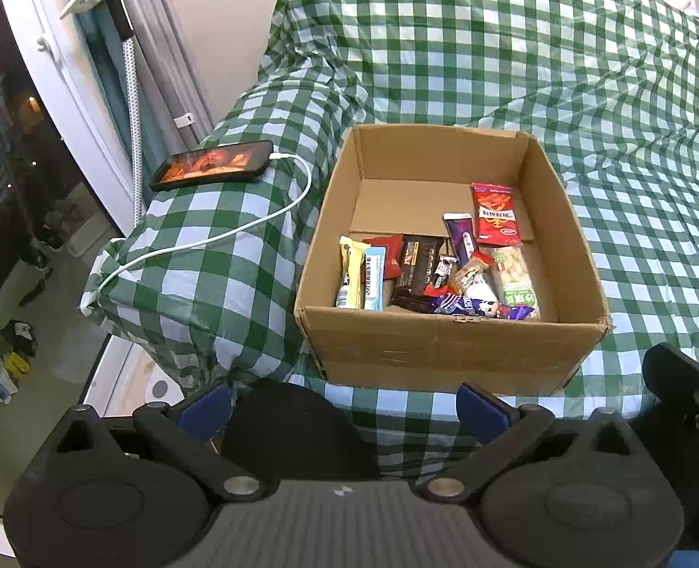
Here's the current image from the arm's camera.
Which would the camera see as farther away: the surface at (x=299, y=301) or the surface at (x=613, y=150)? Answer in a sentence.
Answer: Between the surface at (x=613, y=150) and the surface at (x=299, y=301), the one that lies farther from the camera is the surface at (x=613, y=150).
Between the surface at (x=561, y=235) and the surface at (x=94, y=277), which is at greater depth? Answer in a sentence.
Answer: Of the surface at (x=561, y=235) and the surface at (x=94, y=277), the more distant from the viewpoint is the surface at (x=561, y=235).
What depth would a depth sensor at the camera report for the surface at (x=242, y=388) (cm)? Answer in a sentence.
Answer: The z-distance from the camera to the surface at (x=242, y=388) is 34.7 centimetres.
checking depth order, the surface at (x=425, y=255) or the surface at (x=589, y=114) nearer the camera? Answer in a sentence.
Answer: Looking at the surface at (x=425, y=255) and the surface at (x=589, y=114), the camera sits closer to the surface at (x=425, y=255).
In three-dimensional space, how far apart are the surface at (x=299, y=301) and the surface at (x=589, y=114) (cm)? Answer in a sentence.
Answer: The Euclidean distance from the surface at (x=299, y=301) to the surface at (x=589, y=114) measures 73.5 centimetres.
